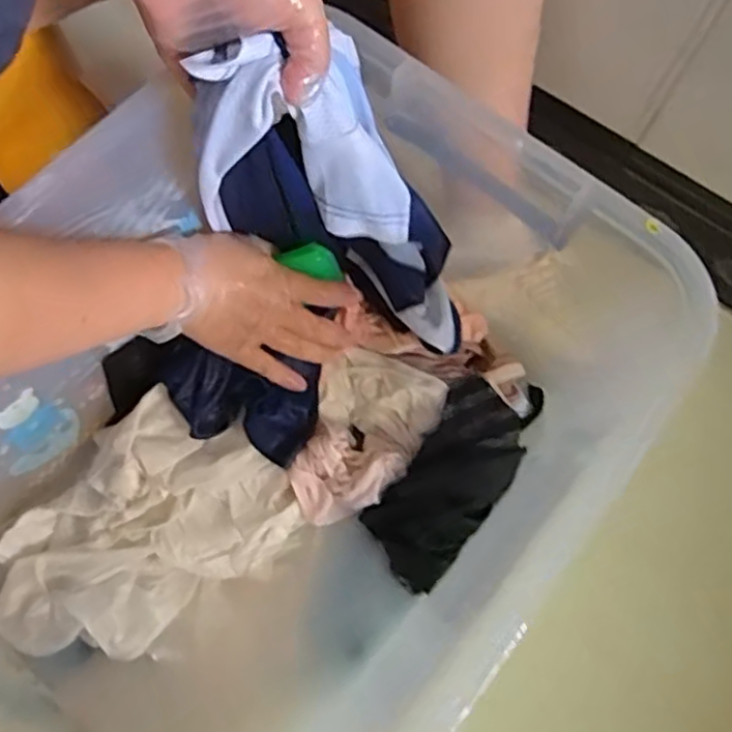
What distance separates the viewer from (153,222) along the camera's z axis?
1.544ft

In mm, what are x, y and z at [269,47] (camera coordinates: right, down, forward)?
(-49, -163, 353)

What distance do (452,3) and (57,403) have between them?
39.6 centimetres

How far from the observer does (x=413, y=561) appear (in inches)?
20.82

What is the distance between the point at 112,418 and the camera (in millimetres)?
570

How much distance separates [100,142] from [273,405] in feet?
0.712

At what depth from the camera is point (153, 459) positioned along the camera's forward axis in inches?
20.90

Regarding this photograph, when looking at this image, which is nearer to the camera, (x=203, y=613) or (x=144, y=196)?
(x=144, y=196)

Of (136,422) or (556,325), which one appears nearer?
(136,422)

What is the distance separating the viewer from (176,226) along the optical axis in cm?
48.7

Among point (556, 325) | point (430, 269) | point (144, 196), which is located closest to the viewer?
point (144, 196)

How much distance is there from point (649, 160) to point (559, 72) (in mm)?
121

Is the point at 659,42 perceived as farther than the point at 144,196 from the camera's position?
Yes

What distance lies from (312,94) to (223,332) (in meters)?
0.198

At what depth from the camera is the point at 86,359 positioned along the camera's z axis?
1.643 ft

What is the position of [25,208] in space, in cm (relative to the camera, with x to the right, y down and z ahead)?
(-18.8, -8.7, 38.7)

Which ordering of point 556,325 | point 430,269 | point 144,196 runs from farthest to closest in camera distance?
1. point 556,325
2. point 430,269
3. point 144,196

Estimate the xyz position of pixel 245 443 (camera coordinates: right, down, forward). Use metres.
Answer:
(-0.091, 0.059, 0.537)

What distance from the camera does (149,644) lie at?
0.523m

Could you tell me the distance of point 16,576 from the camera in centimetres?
53.1

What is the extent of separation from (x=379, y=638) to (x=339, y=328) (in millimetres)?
237

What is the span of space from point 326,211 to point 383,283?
0.306ft

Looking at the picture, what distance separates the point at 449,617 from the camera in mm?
534
